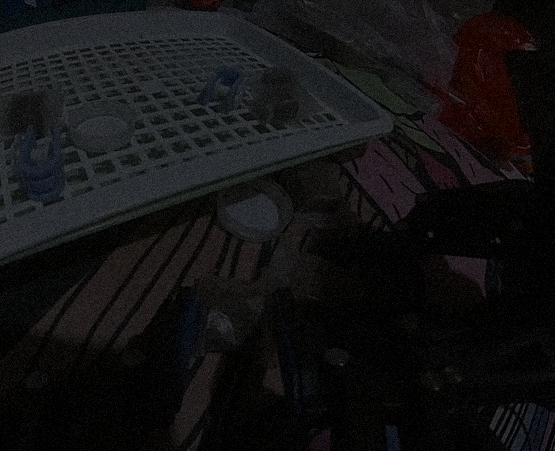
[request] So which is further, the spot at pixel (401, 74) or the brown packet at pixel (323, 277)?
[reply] the spot at pixel (401, 74)
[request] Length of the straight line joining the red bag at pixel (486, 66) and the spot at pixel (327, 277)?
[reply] about 42.4 centimeters
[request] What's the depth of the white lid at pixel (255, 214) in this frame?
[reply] about 17.4 centimeters
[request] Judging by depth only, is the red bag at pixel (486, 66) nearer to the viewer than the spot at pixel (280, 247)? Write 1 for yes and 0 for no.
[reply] 0
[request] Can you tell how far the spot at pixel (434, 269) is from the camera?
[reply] about 20.0 centimeters
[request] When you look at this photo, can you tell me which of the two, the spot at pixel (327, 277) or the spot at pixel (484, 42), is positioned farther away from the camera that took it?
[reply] the spot at pixel (484, 42)
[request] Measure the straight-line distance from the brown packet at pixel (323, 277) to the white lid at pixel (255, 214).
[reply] about 5.2 centimeters
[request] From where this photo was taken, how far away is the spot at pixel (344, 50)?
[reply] about 39.9 centimeters
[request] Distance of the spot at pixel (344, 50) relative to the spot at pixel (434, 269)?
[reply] about 33.7 centimeters
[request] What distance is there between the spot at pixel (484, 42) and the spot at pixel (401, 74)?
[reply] about 15.4 centimeters
